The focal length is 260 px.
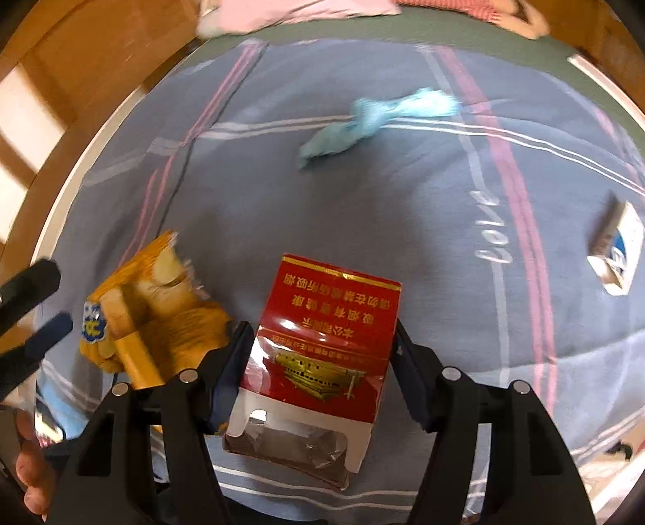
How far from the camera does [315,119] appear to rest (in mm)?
231

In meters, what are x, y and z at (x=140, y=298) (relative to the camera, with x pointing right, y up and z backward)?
(-0.102, -0.021, -0.116)

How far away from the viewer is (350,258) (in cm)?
16.7

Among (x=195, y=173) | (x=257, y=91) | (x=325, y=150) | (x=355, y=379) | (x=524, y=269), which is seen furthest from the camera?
(x=257, y=91)

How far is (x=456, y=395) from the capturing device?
0.067 metres

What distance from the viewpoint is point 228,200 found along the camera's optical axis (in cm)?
20.2

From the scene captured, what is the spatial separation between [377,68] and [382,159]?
0.624 feet

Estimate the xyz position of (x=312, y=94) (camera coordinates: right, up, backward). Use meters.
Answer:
(-0.012, 0.196, -0.253)

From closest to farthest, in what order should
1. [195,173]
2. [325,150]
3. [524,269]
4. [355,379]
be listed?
[355,379]
[524,269]
[325,150]
[195,173]

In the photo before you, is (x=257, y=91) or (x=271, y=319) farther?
(x=257, y=91)

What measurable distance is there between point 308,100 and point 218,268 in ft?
0.688

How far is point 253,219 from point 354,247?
8.1 cm

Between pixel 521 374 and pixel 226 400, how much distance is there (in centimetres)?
16.8

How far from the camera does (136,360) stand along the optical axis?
10.0 cm

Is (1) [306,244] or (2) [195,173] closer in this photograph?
(1) [306,244]

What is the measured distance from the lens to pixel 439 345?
5.33 inches

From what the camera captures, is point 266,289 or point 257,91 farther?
point 257,91

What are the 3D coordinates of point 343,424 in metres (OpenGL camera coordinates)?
(0.009, -0.068, -0.092)

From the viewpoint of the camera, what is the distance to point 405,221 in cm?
17.1

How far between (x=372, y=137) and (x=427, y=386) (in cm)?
20.5

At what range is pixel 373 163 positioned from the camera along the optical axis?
197mm

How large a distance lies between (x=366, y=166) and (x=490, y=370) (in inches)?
6.91

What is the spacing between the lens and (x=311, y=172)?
0.201 m
